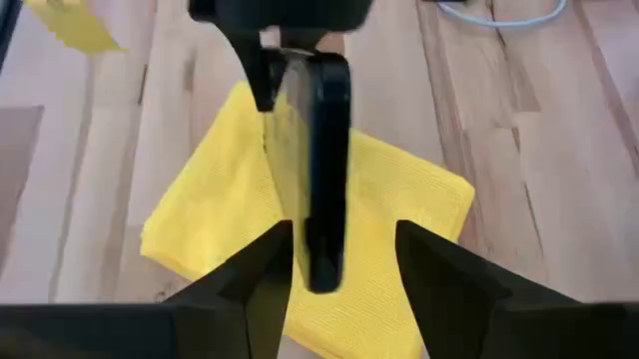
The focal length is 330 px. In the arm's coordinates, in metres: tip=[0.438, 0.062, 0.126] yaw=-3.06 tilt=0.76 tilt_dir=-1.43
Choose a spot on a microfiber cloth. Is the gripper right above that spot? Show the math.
Microfiber cloth: pixel (218, 208)
Going straight down, the gripper lands at: (350, 235)
Gap right in the picture: about -0.089 m
Gap up in the picture: about 0.045 m
Picture right, in the arm's axes = (cos(yaw), sin(yaw)) = (cos(-3.06), sin(-3.06)) = (-0.997, -0.082)
Picture up, in the arm's axes = (-sin(yaw), cos(yaw)) = (0.082, -0.997)
Move = gap right * picture right + gap up * picture up = -0.089 * (-0.997, -0.082) + 0.045 * (0.082, -0.997) = (0.092, -0.038) m
Goal = tip + move = (0.438, 0.062) + (0.092, -0.038) = (0.530, 0.024) m
Length of the move = sqrt(0.092^2 + (-0.038)^2) = 0.100 m
Lined up (within 0.02 m)? 0.100 >= 0.02, so no
